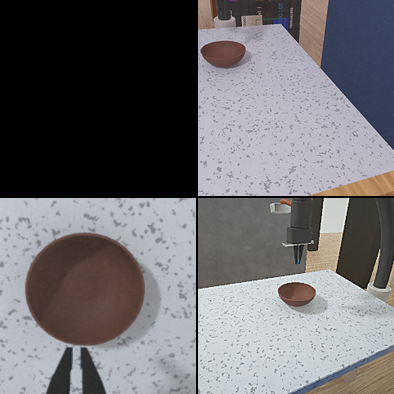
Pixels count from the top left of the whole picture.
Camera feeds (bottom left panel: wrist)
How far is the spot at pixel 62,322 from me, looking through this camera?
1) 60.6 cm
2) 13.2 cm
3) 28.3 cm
3

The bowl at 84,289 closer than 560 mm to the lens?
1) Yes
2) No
1

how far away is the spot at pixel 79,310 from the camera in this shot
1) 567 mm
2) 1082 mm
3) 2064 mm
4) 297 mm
4

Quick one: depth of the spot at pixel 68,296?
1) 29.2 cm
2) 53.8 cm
1

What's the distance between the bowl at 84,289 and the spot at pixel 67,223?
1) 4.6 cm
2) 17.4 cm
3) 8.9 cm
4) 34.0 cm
3

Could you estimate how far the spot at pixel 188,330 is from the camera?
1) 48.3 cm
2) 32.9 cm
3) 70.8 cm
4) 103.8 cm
2

